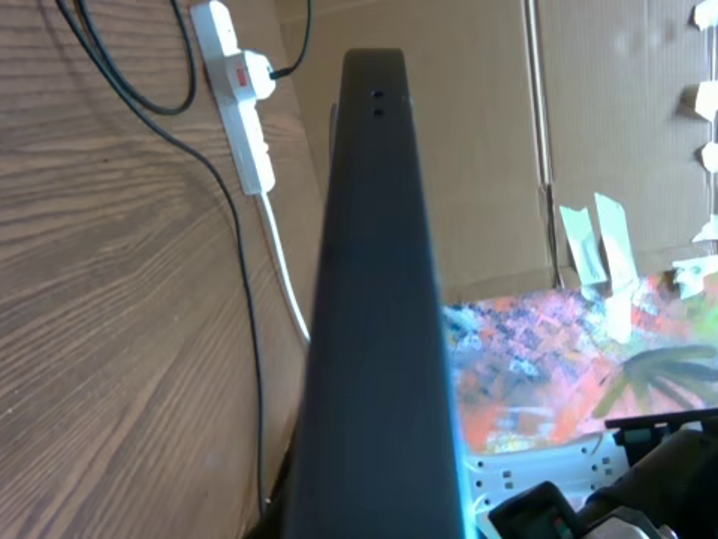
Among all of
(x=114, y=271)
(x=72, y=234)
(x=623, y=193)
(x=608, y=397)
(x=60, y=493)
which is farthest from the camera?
(x=608, y=397)

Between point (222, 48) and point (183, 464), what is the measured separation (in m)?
0.411

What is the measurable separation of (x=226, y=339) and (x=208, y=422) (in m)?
0.085

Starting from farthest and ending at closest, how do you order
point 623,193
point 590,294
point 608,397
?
point 608,397, point 590,294, point 623,193

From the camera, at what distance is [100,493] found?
0.919ft

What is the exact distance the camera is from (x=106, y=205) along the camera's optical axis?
32.8 centimetres

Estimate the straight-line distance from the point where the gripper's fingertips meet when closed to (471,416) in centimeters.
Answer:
112.8

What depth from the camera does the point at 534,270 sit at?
3.278 ft

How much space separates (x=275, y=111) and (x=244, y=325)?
1.314 ft

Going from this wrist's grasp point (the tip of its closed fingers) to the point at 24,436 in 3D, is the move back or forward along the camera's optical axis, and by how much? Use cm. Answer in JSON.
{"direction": "forward", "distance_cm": 14.4}

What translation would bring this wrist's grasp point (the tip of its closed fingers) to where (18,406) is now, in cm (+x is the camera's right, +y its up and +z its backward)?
(-16.7, -3.2, -14.4)

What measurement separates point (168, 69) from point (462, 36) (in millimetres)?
600

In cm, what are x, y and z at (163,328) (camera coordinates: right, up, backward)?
(-14.6, -4.4, -36.8)

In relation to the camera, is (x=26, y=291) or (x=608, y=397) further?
(x=608, y=397)

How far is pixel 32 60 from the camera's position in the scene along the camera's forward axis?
0.934ft

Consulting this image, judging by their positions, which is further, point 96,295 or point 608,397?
point 608,397

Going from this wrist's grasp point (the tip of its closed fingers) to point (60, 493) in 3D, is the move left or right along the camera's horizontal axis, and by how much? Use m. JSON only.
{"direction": "left", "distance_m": 0.156}

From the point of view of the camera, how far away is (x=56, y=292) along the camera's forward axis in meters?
0.273

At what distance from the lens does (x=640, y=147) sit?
899mm

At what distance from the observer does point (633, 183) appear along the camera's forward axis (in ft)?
3.028

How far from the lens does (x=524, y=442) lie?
115.7 cm

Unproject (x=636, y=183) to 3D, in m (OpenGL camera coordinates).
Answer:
(0.541, 0.167, -0.922)

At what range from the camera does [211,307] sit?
44.7 cm

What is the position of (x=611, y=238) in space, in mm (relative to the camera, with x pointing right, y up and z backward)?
(511, 62, -964)

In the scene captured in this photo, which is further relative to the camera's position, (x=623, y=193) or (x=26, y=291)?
(x=623, y=193)

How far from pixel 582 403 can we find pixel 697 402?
26.0 centimetres

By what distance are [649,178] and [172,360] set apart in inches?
36.40
